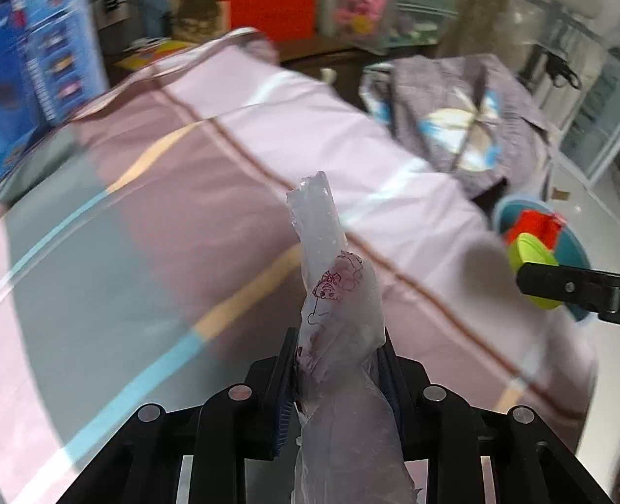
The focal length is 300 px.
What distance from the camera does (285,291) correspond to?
22.1 cm

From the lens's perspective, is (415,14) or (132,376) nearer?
(132,376)

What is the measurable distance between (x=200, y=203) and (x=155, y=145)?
103 millimetres

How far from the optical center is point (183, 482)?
11.8 cm

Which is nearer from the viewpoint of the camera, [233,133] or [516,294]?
[516,294]

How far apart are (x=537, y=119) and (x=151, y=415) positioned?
2.260 feet

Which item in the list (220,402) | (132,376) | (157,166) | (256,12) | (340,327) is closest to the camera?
(220,402)

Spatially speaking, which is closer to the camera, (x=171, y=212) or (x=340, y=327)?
(x=340, y=327)

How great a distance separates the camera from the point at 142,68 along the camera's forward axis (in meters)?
0.33

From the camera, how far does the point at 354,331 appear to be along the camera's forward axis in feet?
0.32

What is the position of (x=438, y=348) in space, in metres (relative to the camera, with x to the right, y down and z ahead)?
(0.093, 0.070, 0.198)

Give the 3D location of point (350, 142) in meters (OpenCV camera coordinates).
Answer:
(0.040, -0.112, 0.292)

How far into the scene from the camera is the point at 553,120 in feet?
3.32

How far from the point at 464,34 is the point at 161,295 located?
119.5cm

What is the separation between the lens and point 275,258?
23.6 cm

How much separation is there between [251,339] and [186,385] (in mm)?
57

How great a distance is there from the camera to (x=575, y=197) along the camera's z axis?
109.9 cm

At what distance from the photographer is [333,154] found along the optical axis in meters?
0.29

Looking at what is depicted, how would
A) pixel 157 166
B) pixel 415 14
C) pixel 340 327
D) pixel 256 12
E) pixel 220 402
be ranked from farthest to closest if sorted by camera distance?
pixel 415 14
pixel 256 12
pixel 157 166
pixel 340 327
pixel 220 402

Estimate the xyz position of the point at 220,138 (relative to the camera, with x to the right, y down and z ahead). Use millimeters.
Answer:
(-98, -122, 299)

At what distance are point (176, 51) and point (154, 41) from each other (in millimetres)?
169

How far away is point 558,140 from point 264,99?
0.68 meters

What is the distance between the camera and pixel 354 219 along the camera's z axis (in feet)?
0.85
